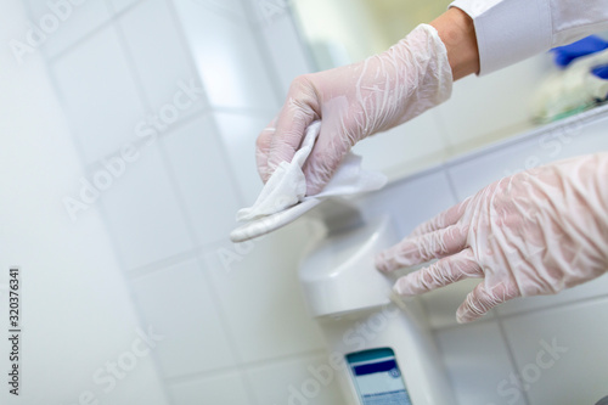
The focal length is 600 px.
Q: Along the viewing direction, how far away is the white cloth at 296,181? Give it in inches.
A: About 18.6 in
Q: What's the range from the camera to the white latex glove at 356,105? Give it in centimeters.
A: About 49.0 cm
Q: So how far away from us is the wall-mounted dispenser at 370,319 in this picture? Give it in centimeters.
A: About 53.3 cm
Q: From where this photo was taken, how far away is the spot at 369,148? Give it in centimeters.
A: About 68.1 cm
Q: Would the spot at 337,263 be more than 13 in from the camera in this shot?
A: Yes
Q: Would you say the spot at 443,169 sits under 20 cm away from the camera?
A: No
